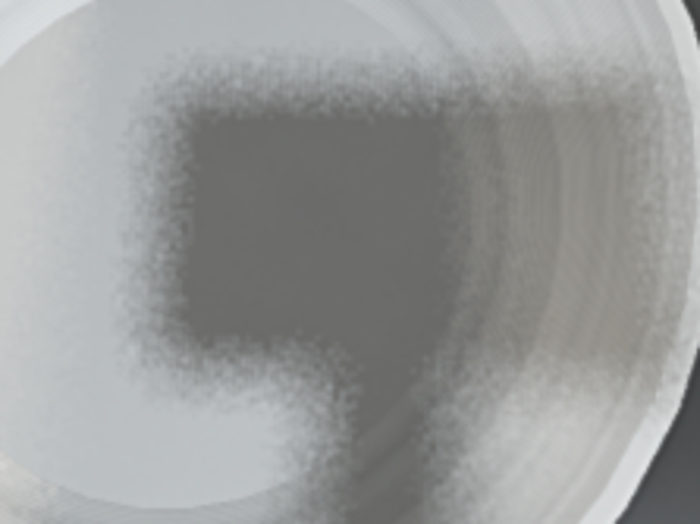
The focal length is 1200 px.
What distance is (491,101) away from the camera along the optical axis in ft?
0.573

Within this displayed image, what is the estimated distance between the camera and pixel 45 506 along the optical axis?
16.9 cm

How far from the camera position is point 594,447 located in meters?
0.145

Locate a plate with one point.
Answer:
(171, 252)

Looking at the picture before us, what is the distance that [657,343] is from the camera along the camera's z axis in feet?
0.478

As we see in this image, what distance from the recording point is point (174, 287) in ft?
0.583
